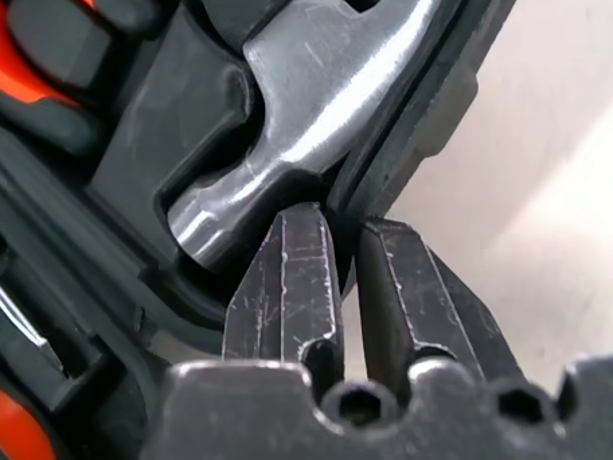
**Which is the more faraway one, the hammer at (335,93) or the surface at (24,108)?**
The surface at (24,108) is the more distant one.

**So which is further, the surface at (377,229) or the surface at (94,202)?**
The surface at (94,202) sits farther back.

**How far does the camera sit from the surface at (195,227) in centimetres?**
It's roughly 10.0 cm from the lens.

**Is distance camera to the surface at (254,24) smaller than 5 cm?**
No.

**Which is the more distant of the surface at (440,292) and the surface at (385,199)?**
I think the surface at (385,199).

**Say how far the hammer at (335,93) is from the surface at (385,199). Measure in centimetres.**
approx 2.0 cm

